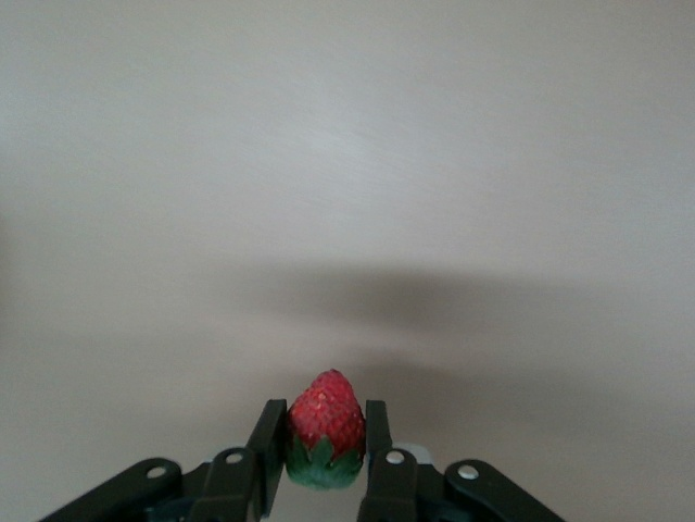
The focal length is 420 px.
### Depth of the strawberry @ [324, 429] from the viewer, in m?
0.136 m.

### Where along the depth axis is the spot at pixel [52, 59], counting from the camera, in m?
0.246 m.

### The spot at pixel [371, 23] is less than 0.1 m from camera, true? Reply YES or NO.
NO.

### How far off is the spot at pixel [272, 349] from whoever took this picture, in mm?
256 mm.

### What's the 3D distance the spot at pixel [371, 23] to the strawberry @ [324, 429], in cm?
21.0 cm.

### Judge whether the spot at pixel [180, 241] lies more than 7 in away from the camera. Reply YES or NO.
YES.

